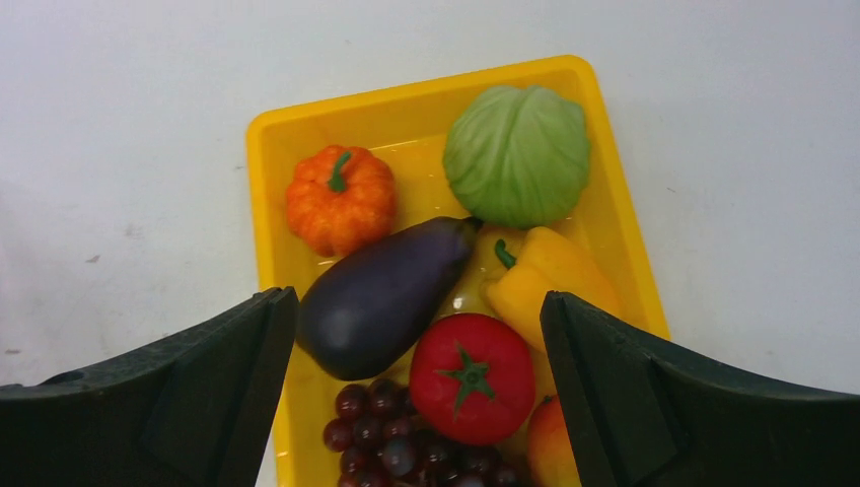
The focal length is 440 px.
Horizontally, the dark eggplant is offset from the gripper to the left.
Measured along the approach axis, the fingertips are short of the red tomato by 0.026 m.
The orange pumpkin at (342,197) lies roughly 0.168 m from the fingertips.
With the gripper as reference, the red tomato sits to the right.
The forward distance from the fingertips along the tool axis to the yellow tray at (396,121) is 0.202 m.
The side-to-side move that centers the gripper on the yellow tray is 0.020 m to the left.
